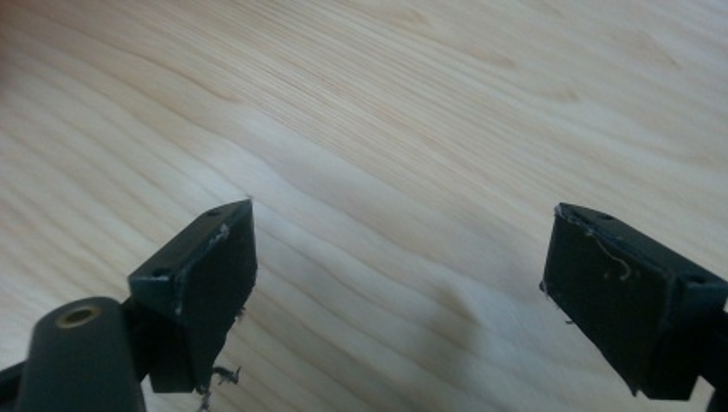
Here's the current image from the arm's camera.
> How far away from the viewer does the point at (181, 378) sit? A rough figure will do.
About 66 millimetres.
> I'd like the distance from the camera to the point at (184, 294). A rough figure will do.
About 63 millimetres.
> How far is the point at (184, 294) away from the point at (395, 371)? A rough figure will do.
About 67 millimetres.
